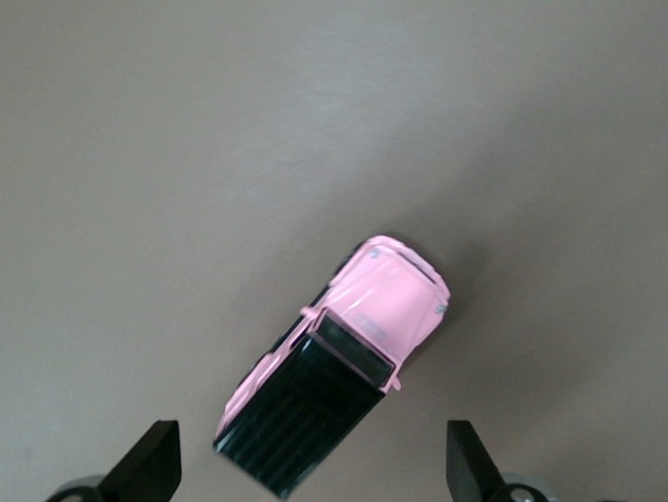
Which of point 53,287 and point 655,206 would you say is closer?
point 655,206

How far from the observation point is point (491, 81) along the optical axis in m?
0.203

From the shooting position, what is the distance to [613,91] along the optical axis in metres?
0.198

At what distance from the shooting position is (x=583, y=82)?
19.9 cm

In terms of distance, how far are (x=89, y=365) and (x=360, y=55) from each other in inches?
8.45

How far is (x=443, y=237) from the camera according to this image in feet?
0.712

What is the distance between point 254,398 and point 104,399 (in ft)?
0.382

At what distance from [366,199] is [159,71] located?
11.5cm

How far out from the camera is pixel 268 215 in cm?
22.3

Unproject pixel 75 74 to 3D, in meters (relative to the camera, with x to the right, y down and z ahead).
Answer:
(-0.124, -0.085, 0.219)

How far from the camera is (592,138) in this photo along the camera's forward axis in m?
0.203

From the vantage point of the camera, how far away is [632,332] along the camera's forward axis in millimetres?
216

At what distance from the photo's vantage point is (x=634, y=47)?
195 mm

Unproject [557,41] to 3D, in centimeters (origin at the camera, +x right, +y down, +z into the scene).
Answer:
(9.9, -9.2, 19.7)

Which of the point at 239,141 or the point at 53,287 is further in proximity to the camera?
the point at 53,287

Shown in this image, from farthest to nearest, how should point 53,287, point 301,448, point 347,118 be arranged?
point 53,287
point 347,118
point 301,448

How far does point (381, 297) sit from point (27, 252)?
18.7 cm

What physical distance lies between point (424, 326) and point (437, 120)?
94 mm

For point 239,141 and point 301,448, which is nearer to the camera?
point 301,448

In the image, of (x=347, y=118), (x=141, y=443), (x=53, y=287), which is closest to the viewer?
(x=141, y=443)

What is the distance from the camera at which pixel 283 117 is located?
214 millimetres

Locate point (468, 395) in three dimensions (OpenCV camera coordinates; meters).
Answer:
(0.069, 0.074, 0.230)

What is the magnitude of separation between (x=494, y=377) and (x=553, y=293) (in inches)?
2.02
